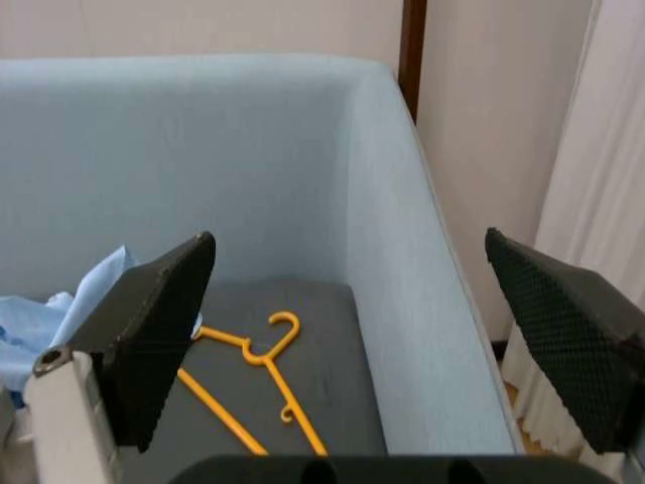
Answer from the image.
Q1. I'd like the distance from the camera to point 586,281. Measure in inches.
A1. About 3.4 inches.

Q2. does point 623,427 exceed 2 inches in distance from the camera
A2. Yes

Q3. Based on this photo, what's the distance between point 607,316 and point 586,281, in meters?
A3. Straight line: 0.013 meters.

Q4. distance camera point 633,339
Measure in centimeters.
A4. I'd estimate 7.0 centimeters.

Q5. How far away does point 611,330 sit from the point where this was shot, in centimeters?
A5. Around 7.2 centimeters.

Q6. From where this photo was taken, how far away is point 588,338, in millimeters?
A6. About 76 millimeters from the camera.

